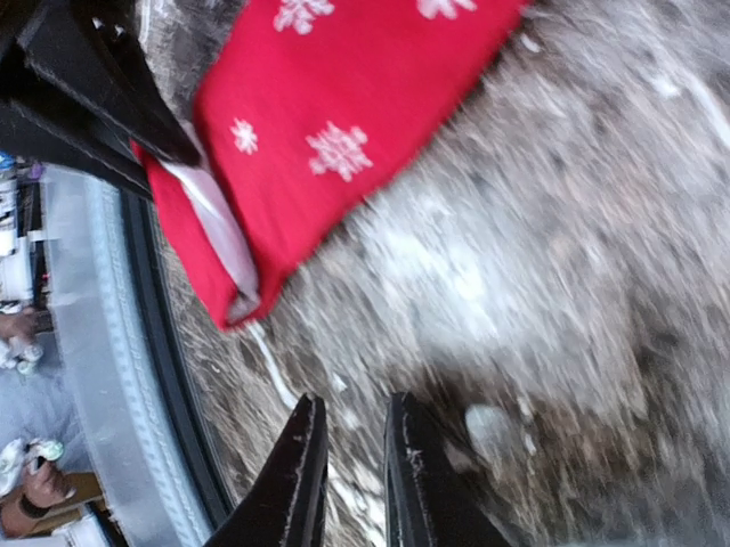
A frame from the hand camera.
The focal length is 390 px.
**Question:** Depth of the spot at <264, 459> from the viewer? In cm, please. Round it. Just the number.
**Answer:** 14

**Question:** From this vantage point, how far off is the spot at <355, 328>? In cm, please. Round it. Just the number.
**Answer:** 10

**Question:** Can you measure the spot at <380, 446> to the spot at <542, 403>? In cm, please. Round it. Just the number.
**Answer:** 5

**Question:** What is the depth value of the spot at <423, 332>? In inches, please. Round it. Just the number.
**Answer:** 4

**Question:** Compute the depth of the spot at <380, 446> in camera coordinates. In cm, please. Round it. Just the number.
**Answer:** 10

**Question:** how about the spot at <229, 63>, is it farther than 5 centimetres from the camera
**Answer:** Yes

